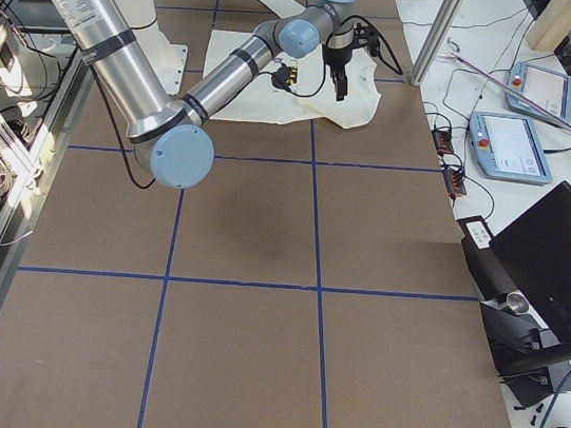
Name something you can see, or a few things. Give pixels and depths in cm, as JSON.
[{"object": "reacher grabber stick", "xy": [490, 76], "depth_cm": 160.6}, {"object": "black laptop", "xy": [540, 249], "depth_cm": 86.3}, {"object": "silver metal cylinder", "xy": [517, 303], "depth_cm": 106.1}]
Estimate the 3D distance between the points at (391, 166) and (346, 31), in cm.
52.2
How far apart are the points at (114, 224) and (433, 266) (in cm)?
88.4
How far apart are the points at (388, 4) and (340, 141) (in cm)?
86.8
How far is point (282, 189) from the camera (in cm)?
118.4
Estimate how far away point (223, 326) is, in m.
0.95
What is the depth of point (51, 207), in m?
1.15
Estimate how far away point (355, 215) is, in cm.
113.0
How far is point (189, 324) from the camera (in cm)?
95.7
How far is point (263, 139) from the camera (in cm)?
129.8
